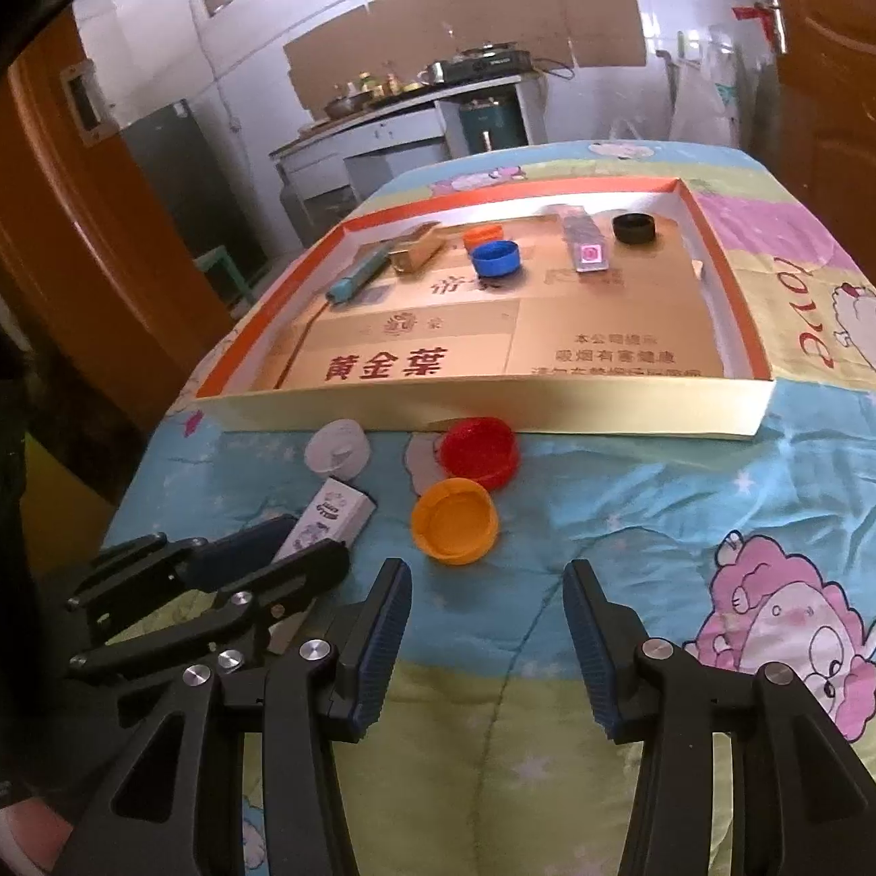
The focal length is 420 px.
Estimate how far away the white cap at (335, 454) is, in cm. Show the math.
Actual size ≈ 2.9 cm
Endpoints: (322, 476), (357, 422)
Size in the image = sqrt((357 - 322)^2 + (476 - 422)^2) = 64 px
Distance from the camera = focal length * actual size / size in the image = 420 * 2.9 / 64 = 19.0 cm
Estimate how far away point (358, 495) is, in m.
0.161
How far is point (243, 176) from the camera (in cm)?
185.5
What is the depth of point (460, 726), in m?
0.112
